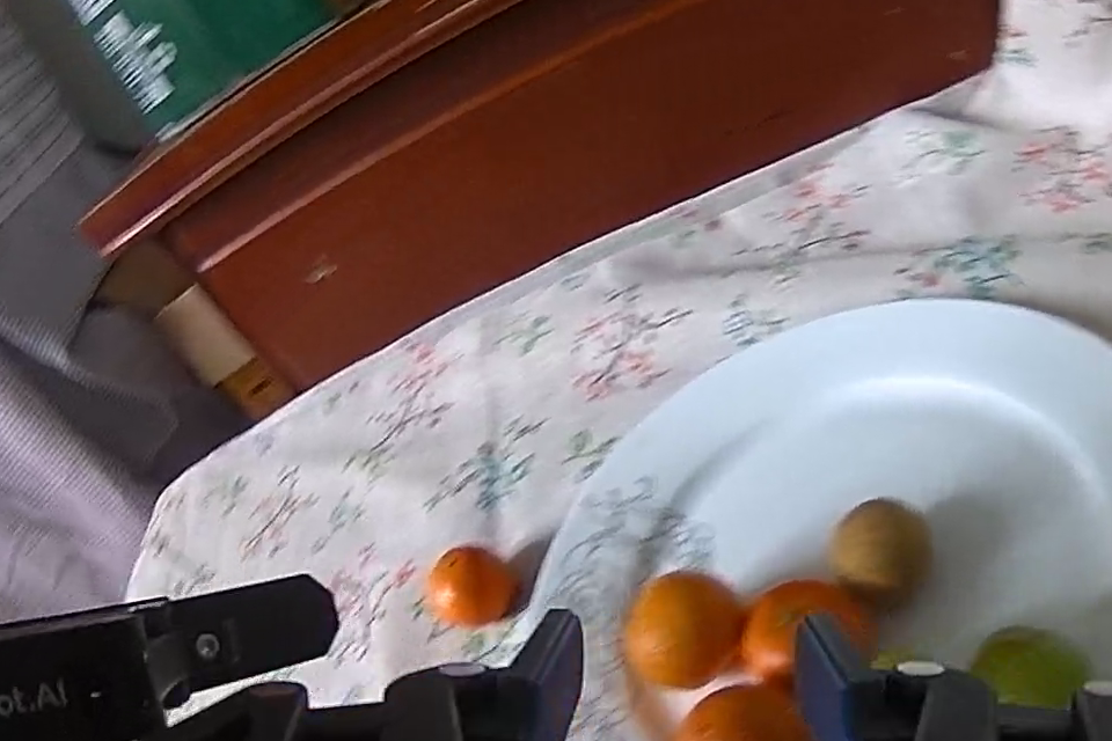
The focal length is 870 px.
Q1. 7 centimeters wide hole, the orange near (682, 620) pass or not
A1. yes

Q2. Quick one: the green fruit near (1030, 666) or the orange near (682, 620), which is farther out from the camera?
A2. The orange is the more distant one.

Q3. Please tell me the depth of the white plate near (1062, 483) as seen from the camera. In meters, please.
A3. 0.228 meters, roughly.

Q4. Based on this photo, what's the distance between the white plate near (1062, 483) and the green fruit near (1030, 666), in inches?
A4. 2.9 inches or so.

